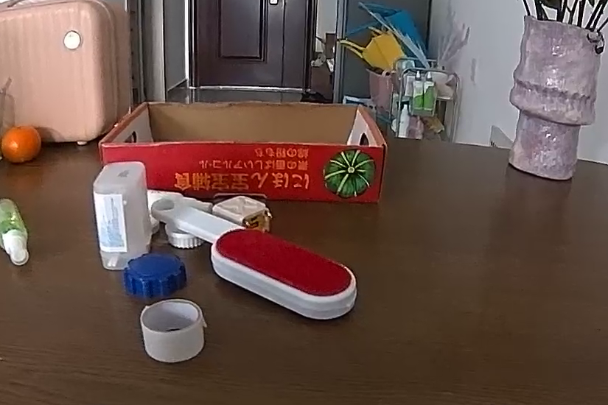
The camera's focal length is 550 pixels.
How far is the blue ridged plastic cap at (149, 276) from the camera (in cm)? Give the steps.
True size ≈ 5.3 cm
Edges: (124, 276), (186, 276)
Size in the image = 186 − 124 = 62 px
Depth = focal length × true size / size in the image = 550 × 5.3 / 62 = 47.0 cm
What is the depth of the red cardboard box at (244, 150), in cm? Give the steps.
True size ≈ 32.9 cm
Edges: (99, 147), (384, 154)
Size in the image = √((384 − 99)² + (154 − 147)²) = 285 px
Depth = focal length × true size / size in the image = 550 × 32.9 / 285 = 63.5 cm
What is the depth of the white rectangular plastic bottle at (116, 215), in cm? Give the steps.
True size ≈ 4.9 cm
Edges: (95, 218), (149, 212)
Size in the image = √((149 − 95)² + (218 − 212)²) = 54 px
Depth = focal length × true size / size in the image = 550 × 4.9 / 54 = 49.9 cm
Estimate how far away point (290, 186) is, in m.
0.63
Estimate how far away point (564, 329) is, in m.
0.43
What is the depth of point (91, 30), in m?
0.72
